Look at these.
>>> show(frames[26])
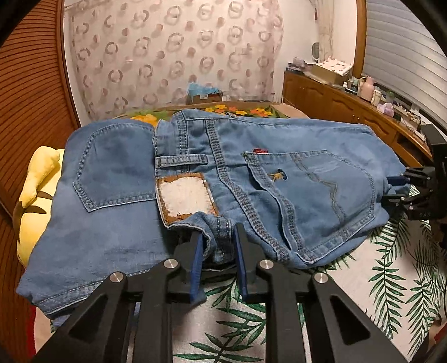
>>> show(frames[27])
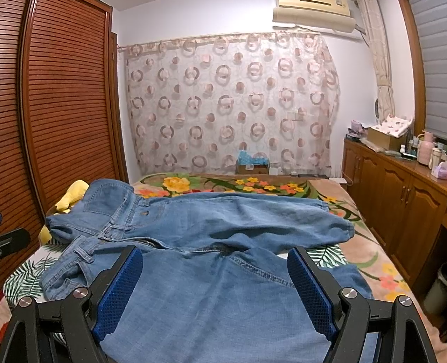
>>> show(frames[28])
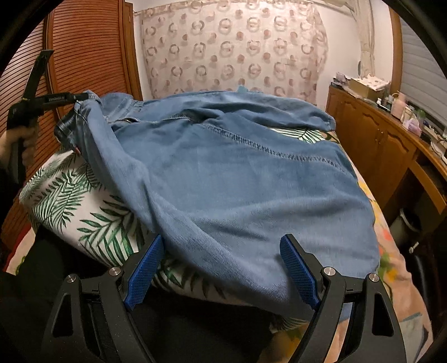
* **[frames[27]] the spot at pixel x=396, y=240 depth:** 105.1 centimetres.
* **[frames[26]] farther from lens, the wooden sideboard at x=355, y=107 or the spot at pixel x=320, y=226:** The wooden sideboard at x=355, y=107.
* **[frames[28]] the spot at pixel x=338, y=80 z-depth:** 125.3 centimetres.
